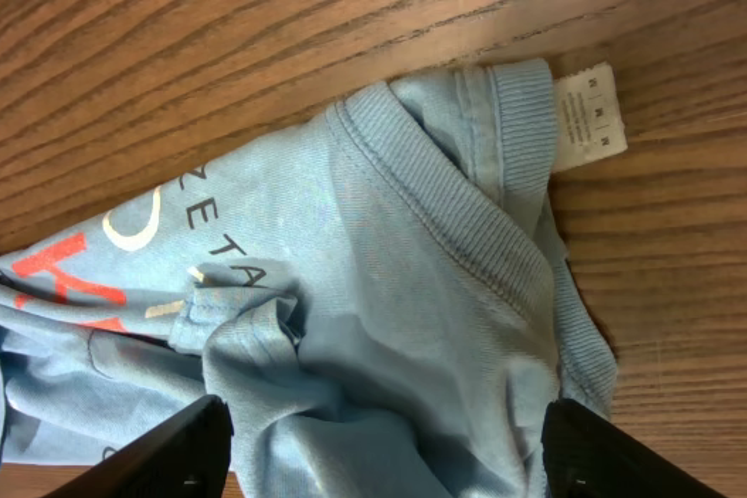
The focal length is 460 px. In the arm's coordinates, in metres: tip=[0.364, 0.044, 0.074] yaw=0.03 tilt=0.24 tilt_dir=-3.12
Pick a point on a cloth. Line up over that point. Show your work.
Cloth: at (328, 283)
Going straight down, the gripper lands at: (424, 304)
Offset right in the picture: about -0.037 m
Offset up in the picture: about -0.007 m, ignoring height (the point only appears above the landing spot because of the viewpoint)
Picture right, in the arm's axes = (cos(yaw), sin(yaw)) = (cos(0.03), sin(0.03)) = (1.000, 0.030)
Picture up, in the arm's axes = (-sin(yaw), cos(yaw)) = (-0.030, 1.000)
Move = offset right * picture right + offset up * picture up = -0.037 * (1.000, 0.030) + (-0.007) * (-0.030, 1.000) = (-0.037, -0.008) m
New position = tip + move = (0.364, 0.044) + (-0.037, -0.008) = (0.327, 0.036) m
Distance to move = sqrt((-0.037)^2 + (-0.008)^2) = 0.038 m
Already lined up (within 0.02 m)? 0.038 >= 0.02, so no
